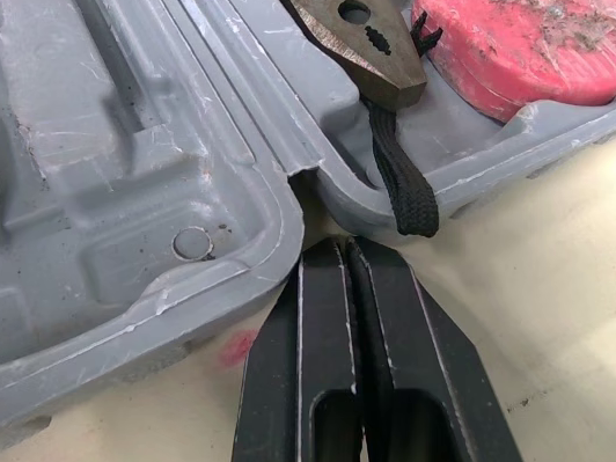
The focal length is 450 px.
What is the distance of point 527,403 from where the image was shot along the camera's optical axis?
0.334 ft

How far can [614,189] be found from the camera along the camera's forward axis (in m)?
0.128

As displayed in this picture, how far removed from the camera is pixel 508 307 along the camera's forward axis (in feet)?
0.365

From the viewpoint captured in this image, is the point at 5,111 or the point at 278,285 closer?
the point at 278,285

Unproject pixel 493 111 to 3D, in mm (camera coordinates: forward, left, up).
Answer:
(113, -46, 30)

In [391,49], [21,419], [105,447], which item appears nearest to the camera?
[21,419]

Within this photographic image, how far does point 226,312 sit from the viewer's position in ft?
0.235

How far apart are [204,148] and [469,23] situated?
0.069 m

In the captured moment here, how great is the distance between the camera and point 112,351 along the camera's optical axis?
67mm

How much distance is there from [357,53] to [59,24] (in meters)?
0.069

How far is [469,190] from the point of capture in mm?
89

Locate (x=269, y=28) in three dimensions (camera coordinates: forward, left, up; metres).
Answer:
(0.107, 0.009, 0.048)

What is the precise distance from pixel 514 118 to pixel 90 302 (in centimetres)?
10.0

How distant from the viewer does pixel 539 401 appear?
0.102 m

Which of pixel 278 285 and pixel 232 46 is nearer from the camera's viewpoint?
pixel 278 285

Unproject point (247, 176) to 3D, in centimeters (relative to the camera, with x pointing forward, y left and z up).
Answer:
(8.6, 1.2, 1.0)

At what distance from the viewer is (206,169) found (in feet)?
0.333

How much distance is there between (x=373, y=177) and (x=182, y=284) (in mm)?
54

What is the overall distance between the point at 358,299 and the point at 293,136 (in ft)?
0.116

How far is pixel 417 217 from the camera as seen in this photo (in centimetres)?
7.9

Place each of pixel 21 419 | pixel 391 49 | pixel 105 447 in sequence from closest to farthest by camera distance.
pixel 21 419, pixel 105 447, pixel 391 49

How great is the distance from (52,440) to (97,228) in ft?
0.136

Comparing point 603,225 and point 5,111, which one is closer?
point 5,111
